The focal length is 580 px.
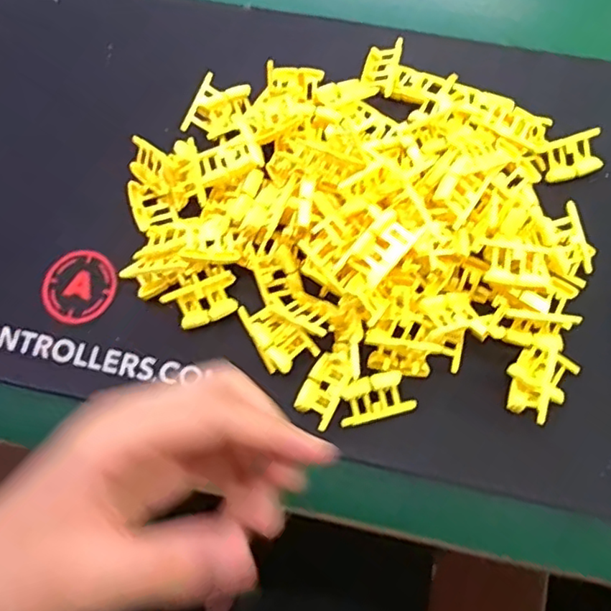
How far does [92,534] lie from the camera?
0.728 ft

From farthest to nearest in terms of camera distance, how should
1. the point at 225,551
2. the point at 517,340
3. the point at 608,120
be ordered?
1. the point at 608,120
2. the point at 517,340
3. the point at 225,551

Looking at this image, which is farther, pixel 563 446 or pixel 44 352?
pixel 44 352

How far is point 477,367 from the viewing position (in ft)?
1.149

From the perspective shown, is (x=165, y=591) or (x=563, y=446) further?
(x=563, y=446)

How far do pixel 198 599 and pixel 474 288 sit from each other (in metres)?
0.230

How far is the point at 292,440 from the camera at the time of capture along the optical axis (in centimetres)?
24.6

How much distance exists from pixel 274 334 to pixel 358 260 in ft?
0.238

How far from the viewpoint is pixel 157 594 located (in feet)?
0.696

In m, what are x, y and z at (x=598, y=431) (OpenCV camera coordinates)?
(0.173, 0.071, 0.340)

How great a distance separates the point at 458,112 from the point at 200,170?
17.3cm

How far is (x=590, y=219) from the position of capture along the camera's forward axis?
0.361 m

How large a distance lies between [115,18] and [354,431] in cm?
39.0

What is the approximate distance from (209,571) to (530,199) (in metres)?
0.273

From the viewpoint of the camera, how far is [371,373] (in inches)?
13.55

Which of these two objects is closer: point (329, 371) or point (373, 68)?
point (329, 371)

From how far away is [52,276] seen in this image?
0.387m

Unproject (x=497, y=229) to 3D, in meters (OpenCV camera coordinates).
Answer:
(0.117, -0.047, 0.337)

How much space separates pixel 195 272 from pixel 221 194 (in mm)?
55

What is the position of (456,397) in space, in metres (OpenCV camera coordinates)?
(0.093, 0.053, 0.352)

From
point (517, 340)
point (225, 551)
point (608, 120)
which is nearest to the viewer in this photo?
point (225, 551)

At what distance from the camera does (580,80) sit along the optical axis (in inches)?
15.26

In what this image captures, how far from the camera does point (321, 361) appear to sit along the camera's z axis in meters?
0.356
